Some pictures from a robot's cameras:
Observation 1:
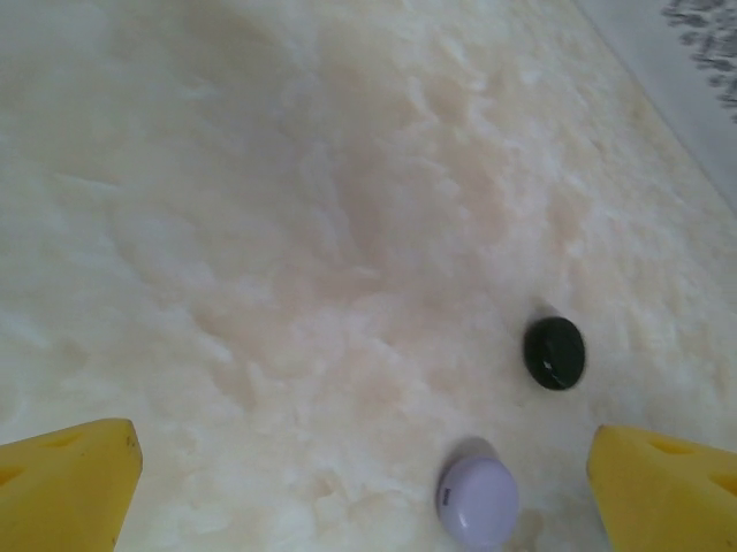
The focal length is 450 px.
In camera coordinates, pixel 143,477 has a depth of seventeen centimetres.
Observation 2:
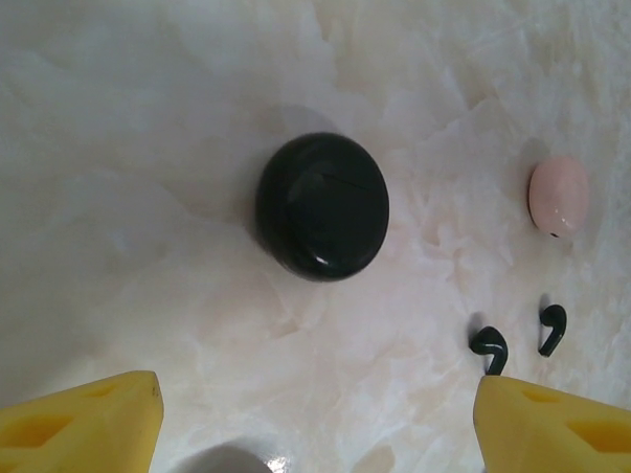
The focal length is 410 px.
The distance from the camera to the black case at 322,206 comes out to thirteen centimetres.
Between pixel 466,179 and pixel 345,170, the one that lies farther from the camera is pixel 466,179.
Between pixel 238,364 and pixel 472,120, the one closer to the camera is pixel 238,364.
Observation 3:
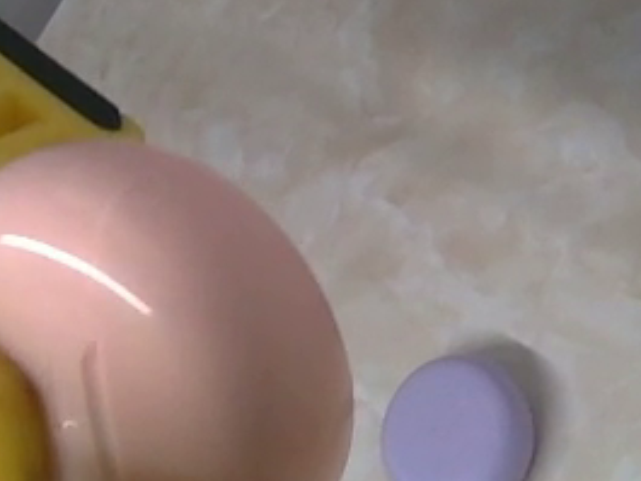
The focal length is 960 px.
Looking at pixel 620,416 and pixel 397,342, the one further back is pixel 397,342.
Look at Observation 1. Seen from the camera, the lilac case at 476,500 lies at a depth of twenty-four centimetres.
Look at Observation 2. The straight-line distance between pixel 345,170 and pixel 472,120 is eleven centimetres.
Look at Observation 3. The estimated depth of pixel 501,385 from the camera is twenty-eight centimetres.
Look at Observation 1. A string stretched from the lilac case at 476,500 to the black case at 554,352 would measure eleven centimetres.
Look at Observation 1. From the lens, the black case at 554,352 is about twenty-nine centimetres away.
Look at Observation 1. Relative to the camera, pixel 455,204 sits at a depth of twenty-nine centimetres.
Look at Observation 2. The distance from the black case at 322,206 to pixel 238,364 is six centimetres.
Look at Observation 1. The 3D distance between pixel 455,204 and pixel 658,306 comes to twenty-six centimetres.
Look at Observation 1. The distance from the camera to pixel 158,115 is twenty centimetres.
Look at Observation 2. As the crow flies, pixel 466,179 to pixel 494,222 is three centimetres.
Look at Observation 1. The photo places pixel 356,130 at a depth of twenty-five centimetres.
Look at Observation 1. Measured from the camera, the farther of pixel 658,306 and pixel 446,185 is pixel 658,306.
